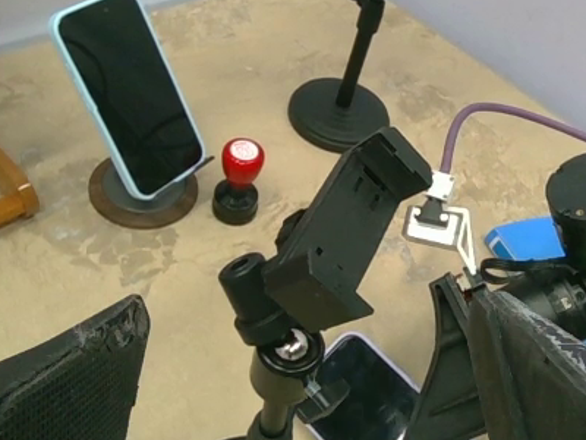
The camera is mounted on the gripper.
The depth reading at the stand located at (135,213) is 53.5 cm.
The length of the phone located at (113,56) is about 14.7 cm.
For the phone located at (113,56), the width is 7.1 cm.
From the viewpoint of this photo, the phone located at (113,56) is 45.9 cm away.
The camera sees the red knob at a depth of 51.9 cm.
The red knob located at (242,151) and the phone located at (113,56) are 12.2 cm apart.
